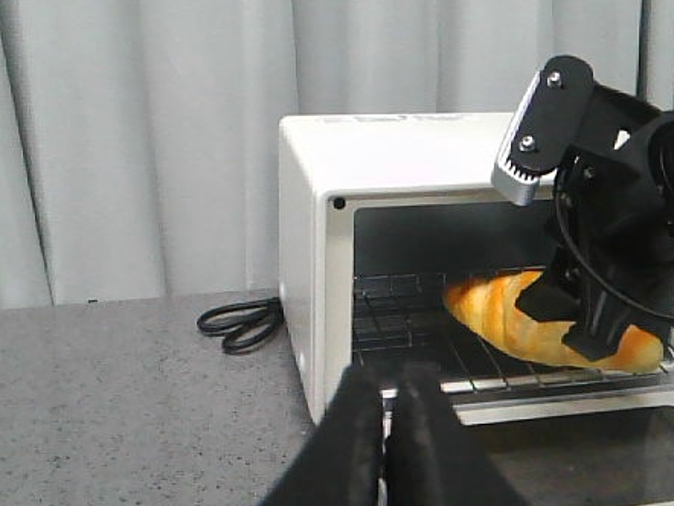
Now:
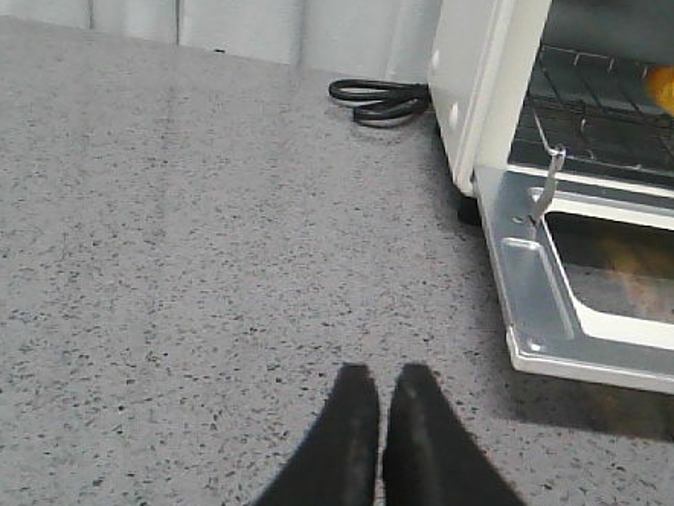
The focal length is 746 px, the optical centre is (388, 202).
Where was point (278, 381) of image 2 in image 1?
out of view
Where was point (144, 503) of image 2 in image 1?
out of view
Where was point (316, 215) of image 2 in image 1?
[204, 476]
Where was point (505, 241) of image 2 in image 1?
hidden
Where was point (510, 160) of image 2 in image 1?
hidden
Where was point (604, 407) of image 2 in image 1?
out of view
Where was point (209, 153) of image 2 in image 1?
[103, 432]
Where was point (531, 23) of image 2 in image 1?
[341, 299]
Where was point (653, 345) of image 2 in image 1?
out of view
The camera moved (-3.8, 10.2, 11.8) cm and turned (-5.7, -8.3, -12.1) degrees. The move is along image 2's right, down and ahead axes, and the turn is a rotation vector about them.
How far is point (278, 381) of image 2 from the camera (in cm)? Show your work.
Match in image 1: out of view, so can't triangulate
Estimated depth: about 28.7 cm
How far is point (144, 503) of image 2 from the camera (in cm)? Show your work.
Match in image 1: out of view, so can't triangulate
Estimated depth: about 22.8 cm
